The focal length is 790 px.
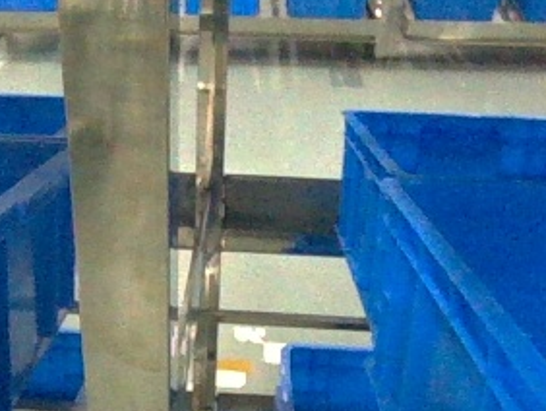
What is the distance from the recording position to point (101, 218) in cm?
29.0

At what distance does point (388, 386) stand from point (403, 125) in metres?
0.561

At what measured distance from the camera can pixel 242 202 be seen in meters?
1.155

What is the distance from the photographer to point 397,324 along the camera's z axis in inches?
23.04

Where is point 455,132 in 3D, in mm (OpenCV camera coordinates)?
(247, -98, 1113)

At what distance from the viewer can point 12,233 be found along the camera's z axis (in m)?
0.514

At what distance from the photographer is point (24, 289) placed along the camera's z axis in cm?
56.4

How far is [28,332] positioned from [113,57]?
0.379m

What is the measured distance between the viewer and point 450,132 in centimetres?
111.3

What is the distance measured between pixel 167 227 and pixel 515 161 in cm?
89.7

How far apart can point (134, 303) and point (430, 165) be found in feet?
2.800

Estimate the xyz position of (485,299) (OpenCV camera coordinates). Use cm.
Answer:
(10.4, 4.7, 39.8)

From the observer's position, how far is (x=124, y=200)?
0.943 ft

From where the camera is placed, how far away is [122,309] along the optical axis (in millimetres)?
308

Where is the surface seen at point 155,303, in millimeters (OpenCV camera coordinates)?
(-47, 39, 308)

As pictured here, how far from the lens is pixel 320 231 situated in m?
1.157
